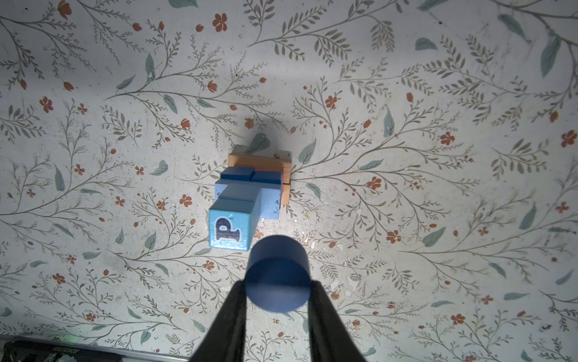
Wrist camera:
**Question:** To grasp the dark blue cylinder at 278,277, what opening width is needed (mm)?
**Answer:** 28 millimetres

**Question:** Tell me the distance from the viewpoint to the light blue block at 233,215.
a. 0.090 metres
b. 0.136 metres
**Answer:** b

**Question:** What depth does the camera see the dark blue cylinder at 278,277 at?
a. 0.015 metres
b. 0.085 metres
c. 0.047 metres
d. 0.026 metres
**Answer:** b

